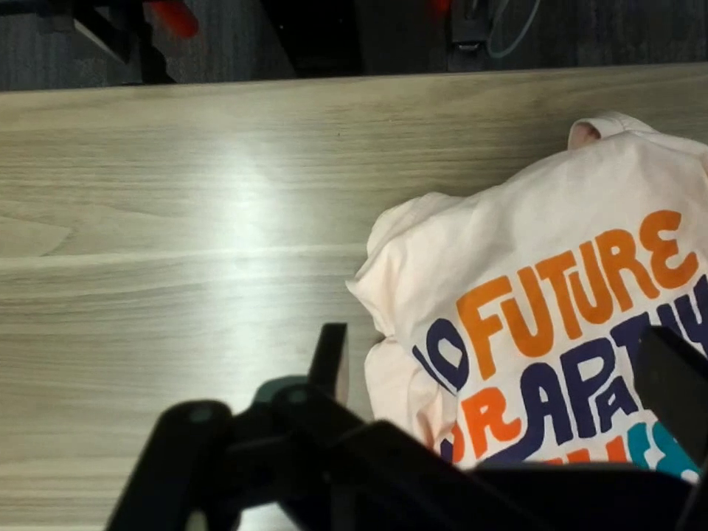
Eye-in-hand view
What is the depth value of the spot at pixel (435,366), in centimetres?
Around 27.5 centimetres.
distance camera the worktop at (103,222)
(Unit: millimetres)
The worktop at (103,222) sits about 359 millimetres away.
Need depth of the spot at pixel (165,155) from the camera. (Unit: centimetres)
35.6 centimetres.
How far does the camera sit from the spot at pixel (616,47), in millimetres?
Approximately 1039 millimetres.
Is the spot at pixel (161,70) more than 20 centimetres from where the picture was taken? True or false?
true
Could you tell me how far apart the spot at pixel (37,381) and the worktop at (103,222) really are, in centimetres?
11.1 centimetres
